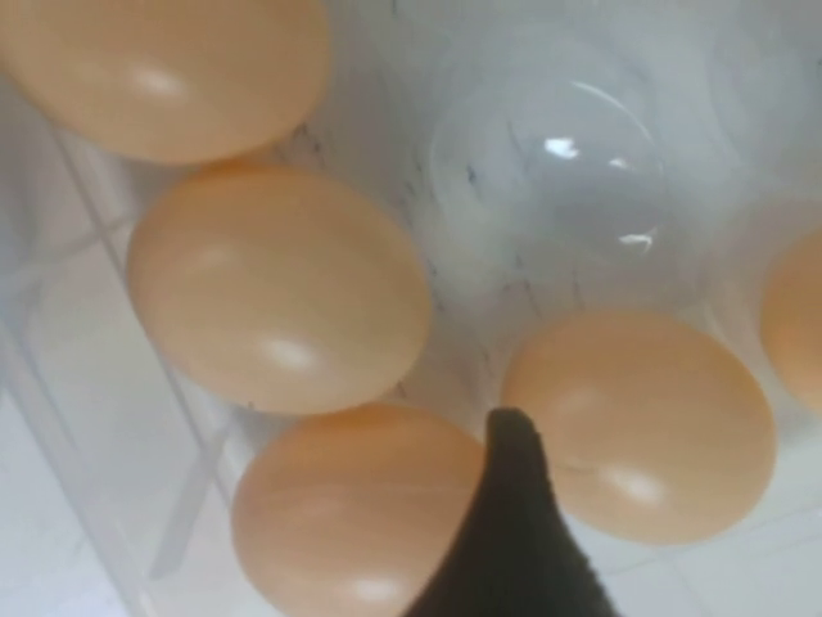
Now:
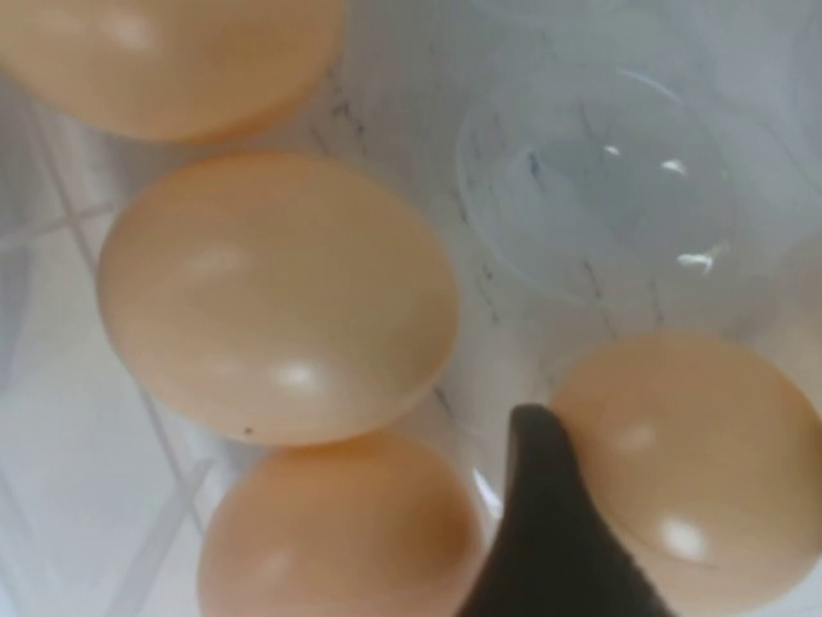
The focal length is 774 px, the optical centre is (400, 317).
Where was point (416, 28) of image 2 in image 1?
[366, 55]
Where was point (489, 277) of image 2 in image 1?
[435, 271]
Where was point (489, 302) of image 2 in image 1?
[435, 293]
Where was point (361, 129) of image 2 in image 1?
[319, 142]
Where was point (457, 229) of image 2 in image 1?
[406, 230]
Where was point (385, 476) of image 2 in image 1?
[345, 446]
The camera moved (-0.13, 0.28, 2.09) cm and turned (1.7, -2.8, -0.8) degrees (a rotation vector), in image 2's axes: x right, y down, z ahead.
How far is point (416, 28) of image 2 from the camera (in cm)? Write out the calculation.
In image 1: (366, 55)
Lens distortion: small
With the camera's turn undone = (366, 55) rotated by (-1.7, 2.8, 0.8) degrees = (407, 80)
Parallax in y = 80 - 28 = 52 px
Pixels from centre = 80 - 317 = -237 px
Depth = (focal length · move down - pixels from centre · move ahead) / parallax = (774 · 0.28 - (-237) · 2.09) / 52 = (216.72 - (-495.33)) / 52 = 712.05 / 52 = 13.7 cm
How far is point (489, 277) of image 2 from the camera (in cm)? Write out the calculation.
In image 1: (435, 271)
Lens distortion: small
With the camera's turn undone = (435, 271) rotated by (-1.7, 2.8, 0.8) degrees = (473, 295)
Parallax in y = 295 - 277 = 18 px
Pixels from centre = 295 - 317 = -22 px
Depth = (focal length · move down - pixels from centre · move ahead) / parallax = (774 · 0.28 - (-22) · 2.09) / 18 = (216.72 - (-45.98)) / 18 = 262.7 / 18 = 14.6 cm
